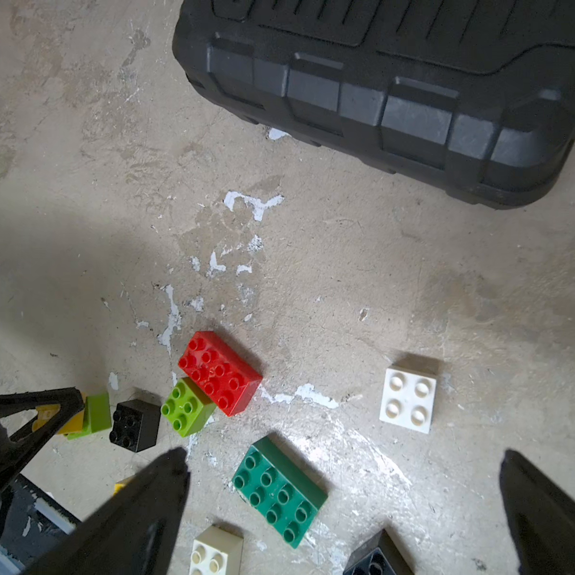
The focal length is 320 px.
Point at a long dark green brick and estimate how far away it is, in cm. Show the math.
Pixel: (276, 488)
Endpoints: (244, 456), (311, 523)
Size in pixels = sqrt((311 - 244)^2 + (523 - 456)^2) = 95 px
Real size ≈ 6.3 cm
Depth = focal length * real size / size in pixels = 320 * 6.3 / 95 = 21.2 cm
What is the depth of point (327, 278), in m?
0.25
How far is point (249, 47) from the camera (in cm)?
20.6
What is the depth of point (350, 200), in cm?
25.5
